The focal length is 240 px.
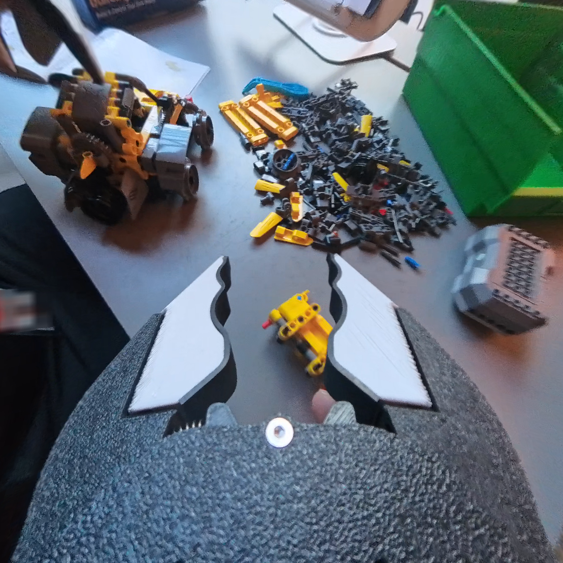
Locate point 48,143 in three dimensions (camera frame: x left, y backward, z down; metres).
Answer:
(0.192, -0.195, -0.113)

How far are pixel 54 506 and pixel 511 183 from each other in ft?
1.136

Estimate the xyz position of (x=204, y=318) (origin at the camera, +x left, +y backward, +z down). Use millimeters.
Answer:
(29, -88, 14)

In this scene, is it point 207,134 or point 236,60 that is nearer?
point 207,134

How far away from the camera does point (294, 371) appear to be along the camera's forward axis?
191mm

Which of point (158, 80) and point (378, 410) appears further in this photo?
point (158, 80)

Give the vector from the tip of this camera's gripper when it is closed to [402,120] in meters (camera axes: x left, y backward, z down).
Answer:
(-0.184, -0.205, -0.231)

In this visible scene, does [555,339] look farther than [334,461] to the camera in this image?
Yes

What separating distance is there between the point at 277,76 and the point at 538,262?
1.395 ft

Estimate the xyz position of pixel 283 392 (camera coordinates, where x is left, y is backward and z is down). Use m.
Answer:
(-0.002, -0.184, 0.086)

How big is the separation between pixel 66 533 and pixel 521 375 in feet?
0.975

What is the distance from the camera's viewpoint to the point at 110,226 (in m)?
0.232

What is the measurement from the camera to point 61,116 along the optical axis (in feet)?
0.590

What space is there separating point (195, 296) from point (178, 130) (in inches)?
7.38

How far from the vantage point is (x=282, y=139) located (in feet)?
1.029

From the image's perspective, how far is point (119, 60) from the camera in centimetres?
33.8

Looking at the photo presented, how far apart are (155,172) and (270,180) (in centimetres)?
11.7

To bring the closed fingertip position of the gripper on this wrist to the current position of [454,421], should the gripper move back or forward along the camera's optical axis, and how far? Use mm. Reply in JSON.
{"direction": "back", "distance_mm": 95}

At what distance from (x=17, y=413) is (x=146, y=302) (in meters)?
0.151

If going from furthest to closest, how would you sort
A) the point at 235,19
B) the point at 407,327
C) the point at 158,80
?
the point at 235,19 → the point at 158,80 → the point at 407,327

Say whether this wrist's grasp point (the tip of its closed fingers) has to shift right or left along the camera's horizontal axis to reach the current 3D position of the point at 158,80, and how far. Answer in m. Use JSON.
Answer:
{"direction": "left", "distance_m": 0.176}

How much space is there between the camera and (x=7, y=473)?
19.4cm

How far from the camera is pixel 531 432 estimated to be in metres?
0.186

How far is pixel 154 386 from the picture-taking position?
0.065 metres

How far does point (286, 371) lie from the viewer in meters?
0.190

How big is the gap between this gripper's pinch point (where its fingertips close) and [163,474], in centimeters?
12.1

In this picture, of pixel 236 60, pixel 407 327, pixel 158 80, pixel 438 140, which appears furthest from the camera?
pixel 236 60
